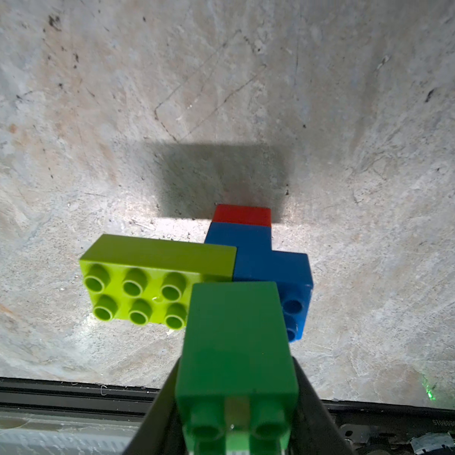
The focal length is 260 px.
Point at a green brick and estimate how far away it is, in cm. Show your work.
Location: (235, 338)
Edges: (178, 368), (294, 368)
Size in the image = 294 - 178 = 116 px
True size ≈ 3.1 cm
Distance = focal length × true size / size in the image = 260 × 3.1 / 116 = 6.9 cm
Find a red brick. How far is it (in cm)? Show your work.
Location: (241, 215)
Edges: (214, 212), (271, 218)
Size in the image = √((271 - 214)² + (218 - 212)²) = 57 px
True size ≈ 3.1 cm
Distance = focal length × true size / size in the image = 260 × 3.1 / 57 = 14.1 cm
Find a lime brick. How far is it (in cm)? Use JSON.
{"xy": [152, 271], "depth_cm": 10.1}
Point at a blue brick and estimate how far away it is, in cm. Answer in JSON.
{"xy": [271, 263], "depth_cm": 10.8}
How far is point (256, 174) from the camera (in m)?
0.14
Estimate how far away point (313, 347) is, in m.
0.21
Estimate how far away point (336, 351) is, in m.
0.21
